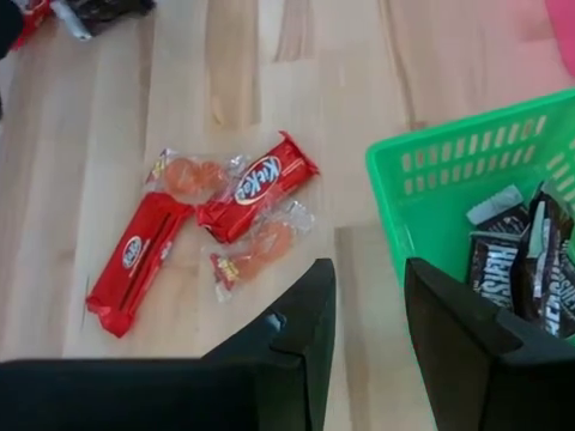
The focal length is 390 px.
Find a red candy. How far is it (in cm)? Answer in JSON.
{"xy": [284, 169], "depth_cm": 24.2}
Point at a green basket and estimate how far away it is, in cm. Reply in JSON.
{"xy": [441, 167], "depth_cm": 21.2}
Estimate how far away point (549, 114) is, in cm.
19.0
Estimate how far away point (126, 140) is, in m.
0.283
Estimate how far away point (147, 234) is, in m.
0.244
